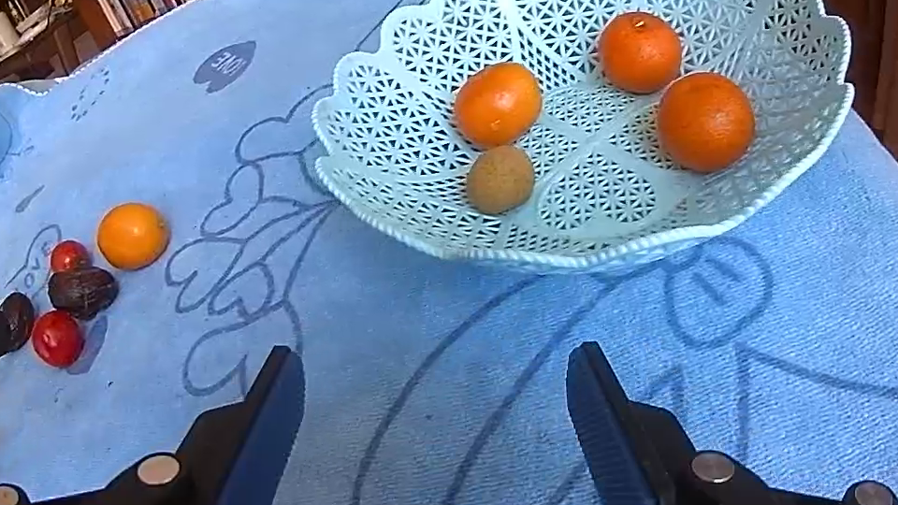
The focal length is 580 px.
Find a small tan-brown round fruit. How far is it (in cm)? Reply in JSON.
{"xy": [499, 180], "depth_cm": 21.9}
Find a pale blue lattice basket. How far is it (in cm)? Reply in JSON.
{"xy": [609, 201], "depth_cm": 21.6}
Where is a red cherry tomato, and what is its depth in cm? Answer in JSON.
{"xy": [58, 336], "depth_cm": 24.1}
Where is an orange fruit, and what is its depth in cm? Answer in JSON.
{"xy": [708, 125], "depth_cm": 18.9}
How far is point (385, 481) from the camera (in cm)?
16.3
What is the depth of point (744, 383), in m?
0.145
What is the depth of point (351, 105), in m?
0.251
